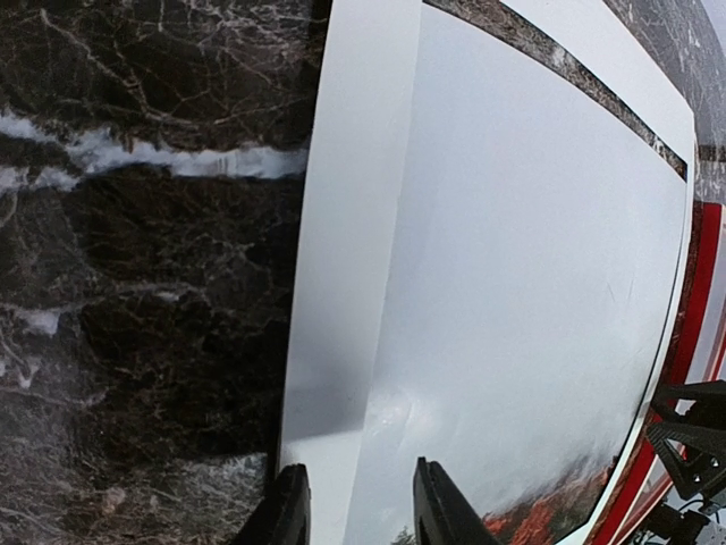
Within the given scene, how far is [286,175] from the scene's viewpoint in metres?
0.089

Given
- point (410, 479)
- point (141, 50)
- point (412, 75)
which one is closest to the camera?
point (141, 50)

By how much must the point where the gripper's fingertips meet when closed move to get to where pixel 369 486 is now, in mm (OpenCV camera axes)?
(3, 16, 23)

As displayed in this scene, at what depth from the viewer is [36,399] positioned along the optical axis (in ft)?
0.229

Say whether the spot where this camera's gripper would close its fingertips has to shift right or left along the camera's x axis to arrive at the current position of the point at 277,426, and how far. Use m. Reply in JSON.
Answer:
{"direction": "left", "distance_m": 0.024}

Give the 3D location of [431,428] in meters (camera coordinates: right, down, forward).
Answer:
(0.027, 0.052, 0.123)

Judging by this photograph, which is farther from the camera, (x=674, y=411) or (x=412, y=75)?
(x=674, y=411)

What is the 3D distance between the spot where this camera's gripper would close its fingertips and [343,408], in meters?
0.021

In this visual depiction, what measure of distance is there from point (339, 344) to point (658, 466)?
0.562 metres

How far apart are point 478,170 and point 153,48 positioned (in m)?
0.094

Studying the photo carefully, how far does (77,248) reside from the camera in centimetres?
7.0

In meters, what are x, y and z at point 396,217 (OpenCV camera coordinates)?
(0.011, -0.015, 0.100)

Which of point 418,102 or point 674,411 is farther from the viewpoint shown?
point 674,411

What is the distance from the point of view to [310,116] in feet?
0.289

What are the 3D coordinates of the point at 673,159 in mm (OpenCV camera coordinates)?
(216, -77, 193)

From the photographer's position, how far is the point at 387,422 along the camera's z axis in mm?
113

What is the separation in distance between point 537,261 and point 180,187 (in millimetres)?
118

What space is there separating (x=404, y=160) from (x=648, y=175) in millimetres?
170

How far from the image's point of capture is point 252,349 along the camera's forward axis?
0.094 m

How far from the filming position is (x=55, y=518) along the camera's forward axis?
74mm

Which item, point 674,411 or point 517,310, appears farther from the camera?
point 674,411

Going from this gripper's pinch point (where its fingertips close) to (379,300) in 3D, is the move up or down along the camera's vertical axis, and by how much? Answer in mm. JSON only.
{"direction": "up", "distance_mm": 47}

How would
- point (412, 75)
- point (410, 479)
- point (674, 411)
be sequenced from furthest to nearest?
point (674, 411) > point (410, 479) > point (412, 75)

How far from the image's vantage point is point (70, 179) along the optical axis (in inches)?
2.62

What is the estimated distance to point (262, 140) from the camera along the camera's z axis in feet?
0.277

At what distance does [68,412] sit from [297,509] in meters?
0.061

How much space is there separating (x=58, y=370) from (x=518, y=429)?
169 mm
